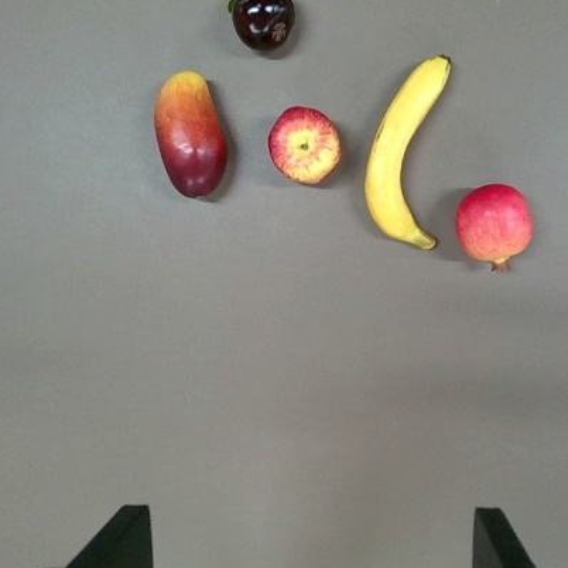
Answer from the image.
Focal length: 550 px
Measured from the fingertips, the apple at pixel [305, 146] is 435 mm away.
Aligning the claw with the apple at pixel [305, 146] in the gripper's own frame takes 29 mm left and 206 mm up.
